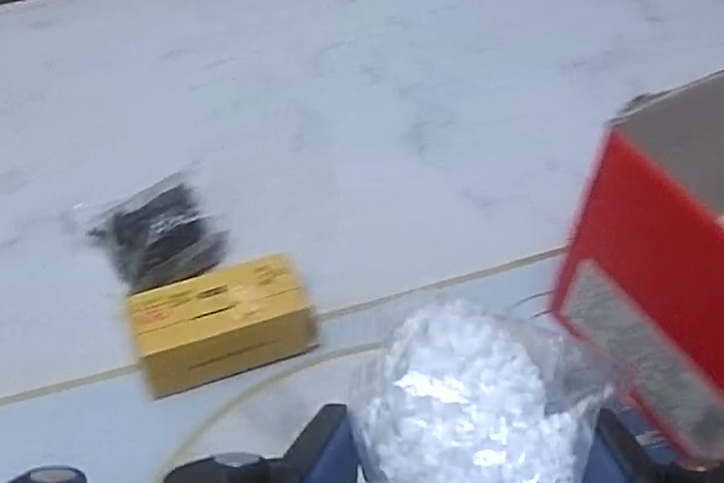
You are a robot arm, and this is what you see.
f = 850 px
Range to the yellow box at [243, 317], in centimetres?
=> 31.4 cm
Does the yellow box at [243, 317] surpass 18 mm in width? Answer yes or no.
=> yes
